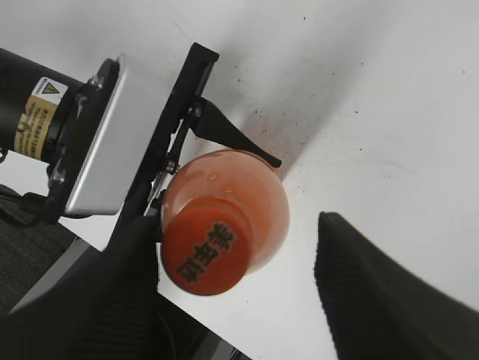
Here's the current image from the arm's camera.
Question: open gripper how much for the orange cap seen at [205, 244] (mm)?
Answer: Approx. 27 mm

